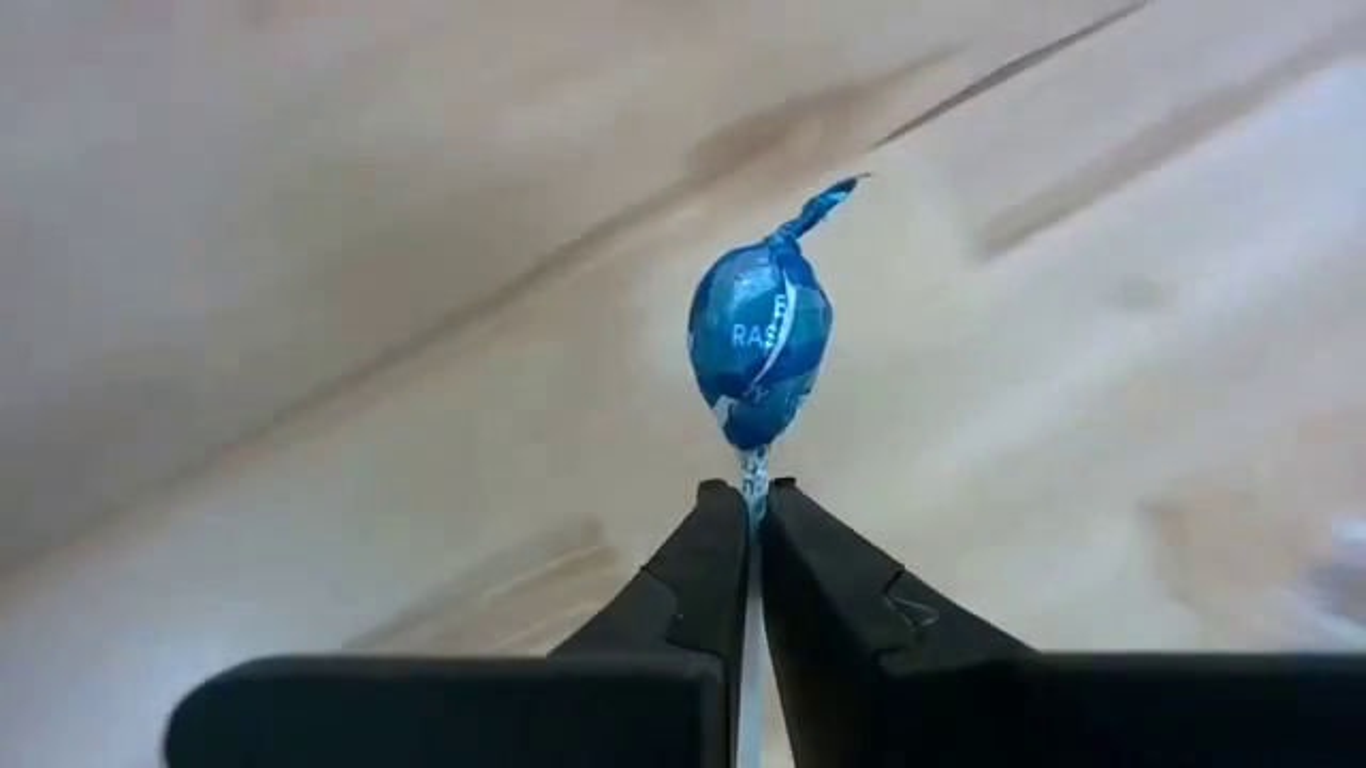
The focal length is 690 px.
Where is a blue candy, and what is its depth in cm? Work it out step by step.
Position in the image: (760, 316)
Edge pixels: (694, 295), (831, 319)
Apparent size = √((831 - 694)² + (319 - 295)²) = 139 px
Real size ≈ 1.9 cm
Depth = focal length × real size / apparent size = 690 × 1.9 / 139 = 9.4 cm
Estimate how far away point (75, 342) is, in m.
0.155
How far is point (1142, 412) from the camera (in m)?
0.205
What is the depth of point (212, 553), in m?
0.162
